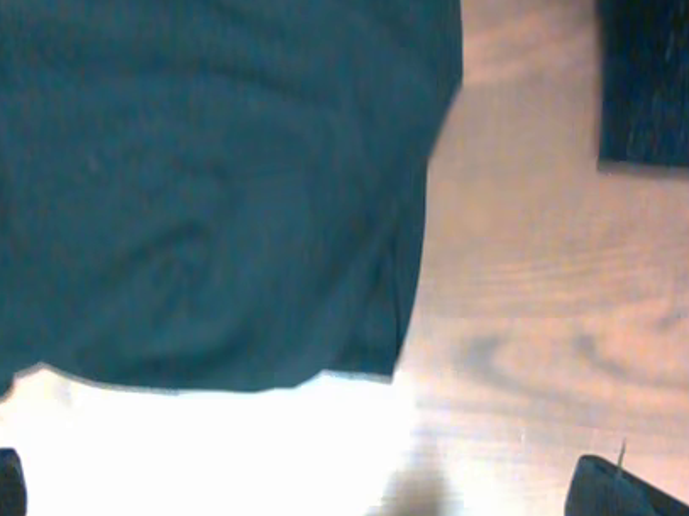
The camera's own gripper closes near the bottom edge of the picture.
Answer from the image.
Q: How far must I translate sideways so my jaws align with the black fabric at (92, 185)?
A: 16.5cm left.
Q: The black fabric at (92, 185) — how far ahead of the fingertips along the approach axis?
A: 35.9cm.
